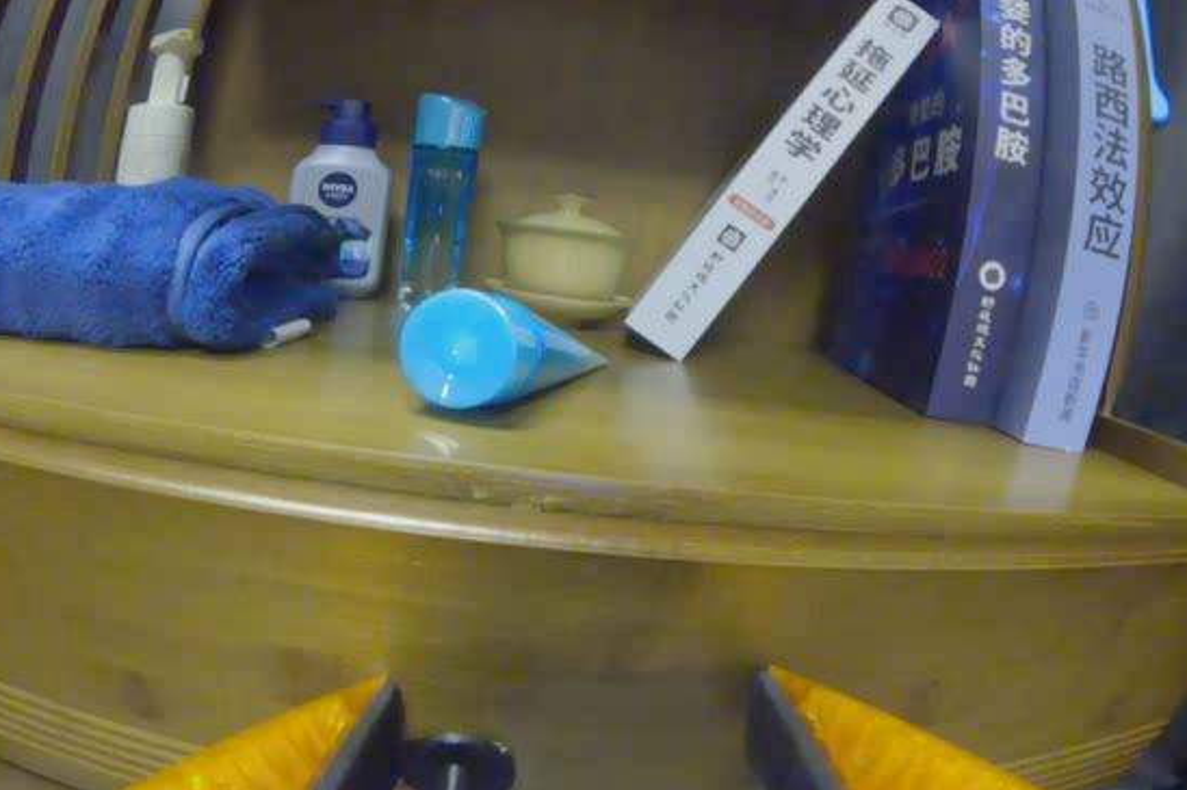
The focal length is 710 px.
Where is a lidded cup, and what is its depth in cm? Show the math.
Location: (564, 249)
Edges: (503, 260), (627, 260)
Span in pixels = 627 - 503 = 124 px
Physical span ~ 6.8 cm
Distance from the camera = focal length * physical span / span in pixels = 710 * 6.8 / 124 = 38.9 cm
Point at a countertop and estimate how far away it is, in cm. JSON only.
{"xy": [739, 446], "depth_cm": 18.3}
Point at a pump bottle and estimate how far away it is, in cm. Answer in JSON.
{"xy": [157, 120], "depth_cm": 33.3}
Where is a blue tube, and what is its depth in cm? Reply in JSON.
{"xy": [488, 349], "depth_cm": 17.1}
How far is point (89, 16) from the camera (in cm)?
25.8
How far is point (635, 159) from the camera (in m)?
0.460
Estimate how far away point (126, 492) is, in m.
0.126
